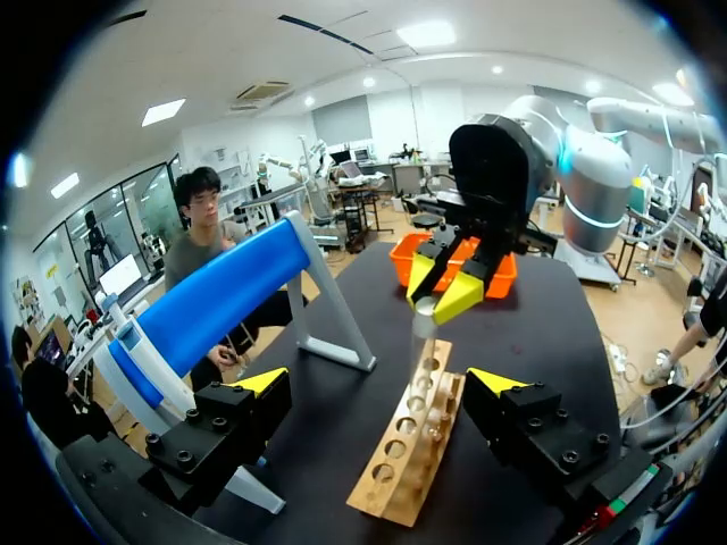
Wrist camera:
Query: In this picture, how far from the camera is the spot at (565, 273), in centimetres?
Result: Roughly 54.3 cm
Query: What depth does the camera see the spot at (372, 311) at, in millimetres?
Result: Roughly 533 mm
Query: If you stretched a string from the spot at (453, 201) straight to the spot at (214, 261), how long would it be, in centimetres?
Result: Roughly 24.5 cm
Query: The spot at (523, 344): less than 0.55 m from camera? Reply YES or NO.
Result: YES
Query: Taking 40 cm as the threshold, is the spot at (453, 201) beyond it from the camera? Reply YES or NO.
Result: NO
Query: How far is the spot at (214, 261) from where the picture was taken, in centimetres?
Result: Roughly 20.5 cm
